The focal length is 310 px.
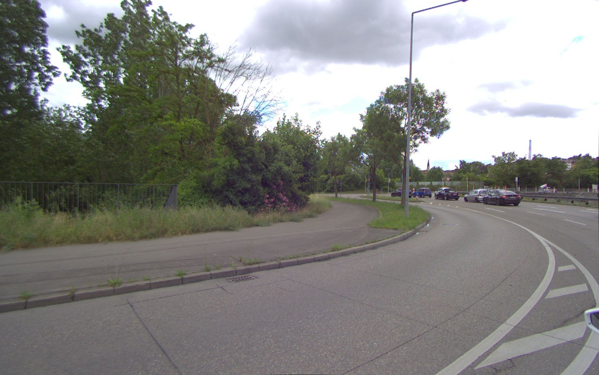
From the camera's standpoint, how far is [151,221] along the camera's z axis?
29.3ft

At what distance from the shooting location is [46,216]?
24.1 ft

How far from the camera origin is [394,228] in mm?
11416

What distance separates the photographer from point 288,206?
16.5 meters

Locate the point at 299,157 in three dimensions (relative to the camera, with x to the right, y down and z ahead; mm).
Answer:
(-111, -1738, 17061)

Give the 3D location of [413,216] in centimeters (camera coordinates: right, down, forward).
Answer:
(570, 130, 1571)

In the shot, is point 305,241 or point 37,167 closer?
point 305,241

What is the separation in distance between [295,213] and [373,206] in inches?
410

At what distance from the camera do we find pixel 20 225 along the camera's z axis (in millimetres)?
7216

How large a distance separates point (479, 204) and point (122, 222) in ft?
95.9

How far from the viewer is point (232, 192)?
1355 centimetres

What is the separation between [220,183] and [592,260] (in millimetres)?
12113

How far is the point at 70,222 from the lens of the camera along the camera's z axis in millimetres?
8357

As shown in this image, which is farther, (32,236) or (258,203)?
(258,203)

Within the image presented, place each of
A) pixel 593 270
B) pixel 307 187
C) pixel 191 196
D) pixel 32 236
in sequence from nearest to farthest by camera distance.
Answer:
1. pixel 593 270
2. pixel 32 236
3. pixel 191 196
4. pixel 307 187

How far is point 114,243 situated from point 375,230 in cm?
794

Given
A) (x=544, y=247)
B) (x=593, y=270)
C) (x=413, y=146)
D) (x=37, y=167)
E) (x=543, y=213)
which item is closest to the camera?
(x=593, y=270)

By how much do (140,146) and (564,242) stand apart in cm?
2088

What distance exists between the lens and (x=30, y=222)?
730cm

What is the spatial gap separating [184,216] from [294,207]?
26.8 feet

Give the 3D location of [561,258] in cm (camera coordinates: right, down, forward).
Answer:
(602, 154, 712)

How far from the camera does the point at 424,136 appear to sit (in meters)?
24.6

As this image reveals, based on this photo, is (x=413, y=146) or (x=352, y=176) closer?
(x=413, y=146)
